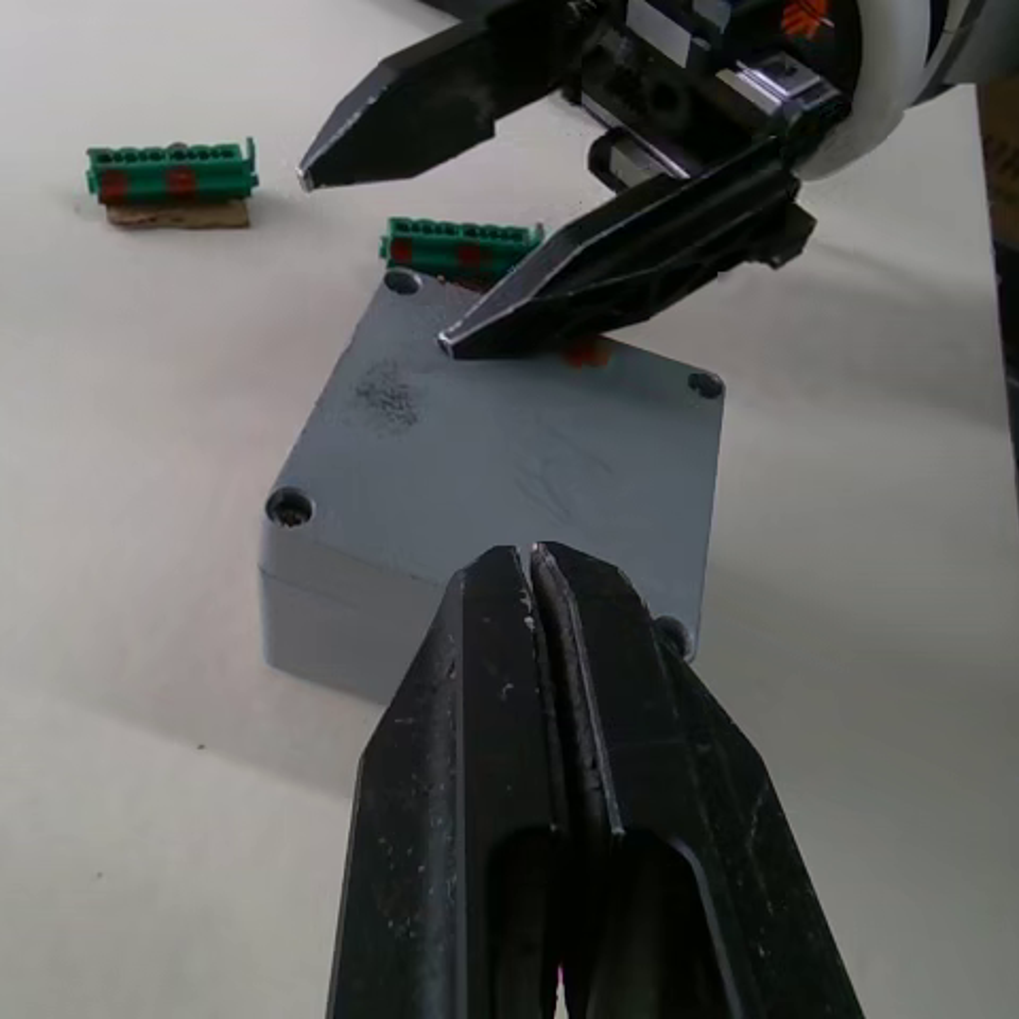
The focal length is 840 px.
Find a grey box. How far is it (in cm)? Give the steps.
Location: (429, 461)
Edge pixels: (292, 454), (702, 585)
Apparent span = √((702 - 292)² + (585 - 454)²) = 430 px
True span ≈ 7.4 cm
Distance from the camera = focal length × true span / apparent span = 840 × 7.4 / 430 = 14.5 cm
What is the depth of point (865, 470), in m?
0.252
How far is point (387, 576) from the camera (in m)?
0.140
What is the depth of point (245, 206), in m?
0.262
